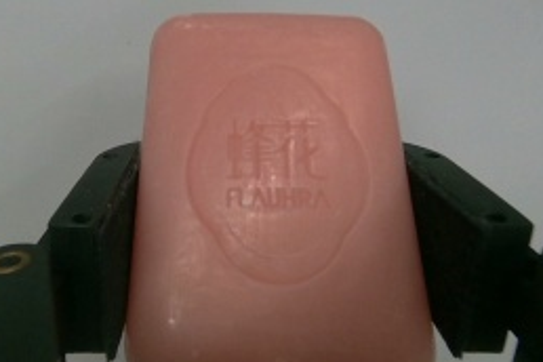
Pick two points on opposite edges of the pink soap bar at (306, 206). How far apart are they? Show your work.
True span ≈ 4.7 cm
Edge pixels: (137, 206), (409, 206)
Span in pixels = 409 - 137 = 272 px
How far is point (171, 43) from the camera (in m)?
0.09
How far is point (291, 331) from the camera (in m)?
0.07
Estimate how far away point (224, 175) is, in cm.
7.5
